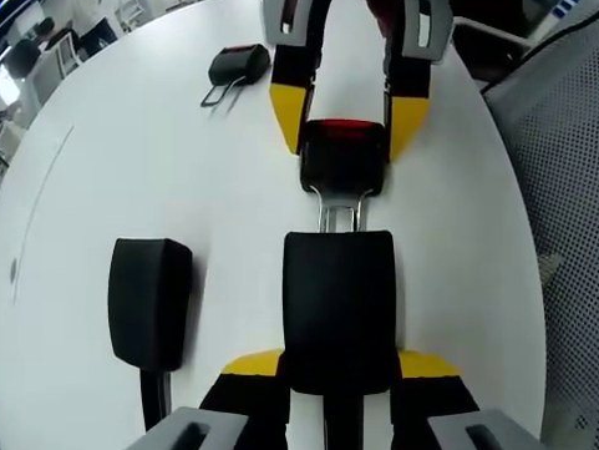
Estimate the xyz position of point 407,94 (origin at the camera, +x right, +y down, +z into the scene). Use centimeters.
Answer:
(5.6, -7.1, 12.1)

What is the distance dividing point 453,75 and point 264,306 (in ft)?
0.809

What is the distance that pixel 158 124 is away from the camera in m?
0.209

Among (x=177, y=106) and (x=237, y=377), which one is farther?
(x=177, y=106)

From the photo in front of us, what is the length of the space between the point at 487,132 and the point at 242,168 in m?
0.183

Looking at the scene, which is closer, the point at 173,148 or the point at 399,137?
the point at 399,137

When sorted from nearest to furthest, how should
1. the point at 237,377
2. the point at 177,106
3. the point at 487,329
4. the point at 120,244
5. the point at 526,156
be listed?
the point at 237,377, the point at 487,329, the point at 120,244, the point at 526,156, the point at 177,106

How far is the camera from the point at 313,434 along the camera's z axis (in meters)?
0.102

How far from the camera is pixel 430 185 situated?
146mm

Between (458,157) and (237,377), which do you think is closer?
(237,377)

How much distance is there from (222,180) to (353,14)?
0.277 metres

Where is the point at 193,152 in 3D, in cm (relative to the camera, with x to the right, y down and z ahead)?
(-8.1, -5.4, 18.4)

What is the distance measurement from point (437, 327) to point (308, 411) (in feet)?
0.258

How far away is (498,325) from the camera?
0.106 meters

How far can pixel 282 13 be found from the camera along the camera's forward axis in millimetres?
103

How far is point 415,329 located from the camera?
0.116 metres

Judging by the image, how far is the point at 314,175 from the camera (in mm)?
144

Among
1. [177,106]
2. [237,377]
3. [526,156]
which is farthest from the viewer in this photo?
[177,106]

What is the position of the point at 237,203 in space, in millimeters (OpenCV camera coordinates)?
(-38, -13, 160)

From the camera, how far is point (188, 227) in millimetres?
159

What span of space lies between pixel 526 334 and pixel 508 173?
11.0 cm

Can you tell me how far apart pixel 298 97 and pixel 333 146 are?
3.4 centimetres

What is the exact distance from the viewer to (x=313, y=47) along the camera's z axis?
11.7 cm
